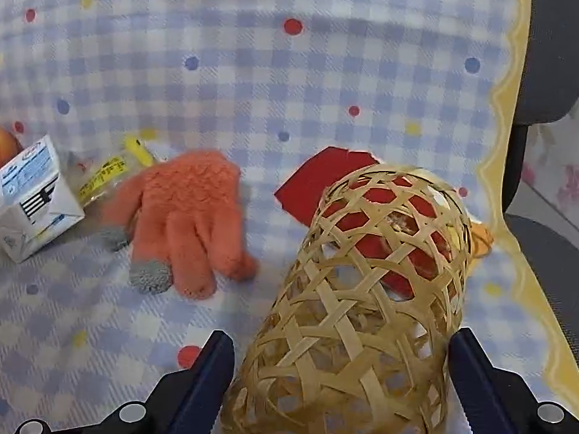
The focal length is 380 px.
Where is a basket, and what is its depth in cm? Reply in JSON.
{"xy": [337, 399], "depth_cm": 8.8}
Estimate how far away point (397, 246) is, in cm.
11.7
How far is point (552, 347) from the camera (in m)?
0.217
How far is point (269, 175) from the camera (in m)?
0.329
